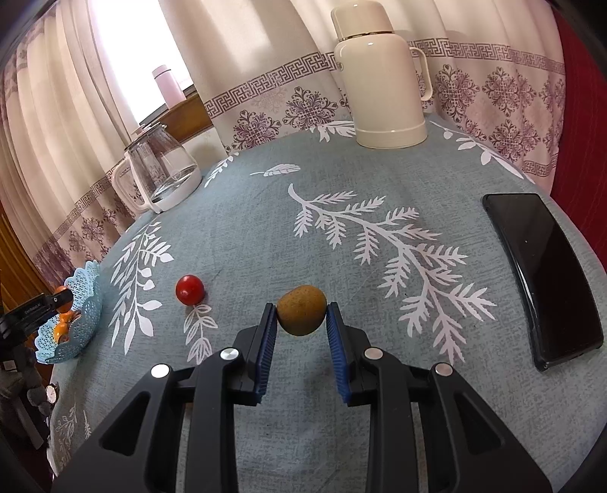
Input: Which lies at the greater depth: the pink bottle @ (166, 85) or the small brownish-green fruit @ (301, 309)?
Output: the pink bottle
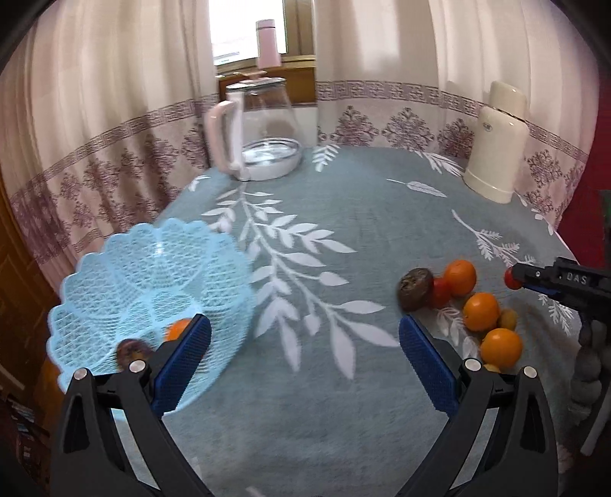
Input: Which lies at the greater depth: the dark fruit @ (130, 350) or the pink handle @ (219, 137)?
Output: the pink handle
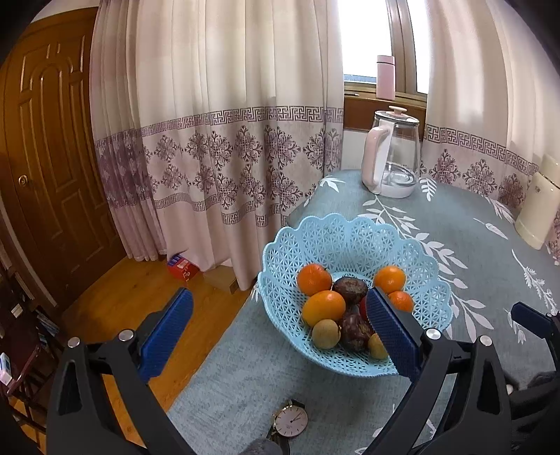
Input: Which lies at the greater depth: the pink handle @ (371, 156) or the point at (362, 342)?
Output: the pink handle @ (371, 156)
